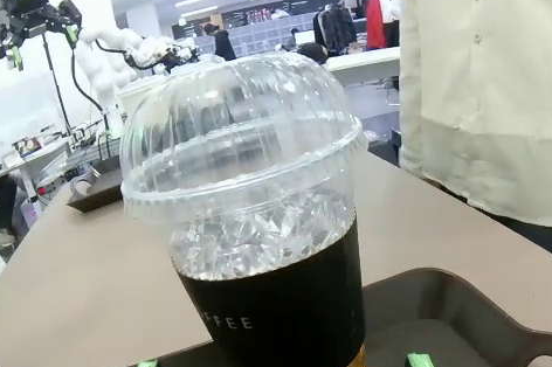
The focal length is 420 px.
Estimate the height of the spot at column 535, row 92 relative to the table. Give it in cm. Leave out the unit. 9.3
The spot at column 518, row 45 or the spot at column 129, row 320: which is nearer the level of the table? spot at column 129, row 320
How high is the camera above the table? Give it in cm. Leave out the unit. 18.6
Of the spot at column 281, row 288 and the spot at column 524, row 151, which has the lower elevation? spot at column 524, row 151
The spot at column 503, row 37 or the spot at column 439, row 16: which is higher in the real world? spot at column 439, row 16
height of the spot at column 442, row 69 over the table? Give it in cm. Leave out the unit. 11.5
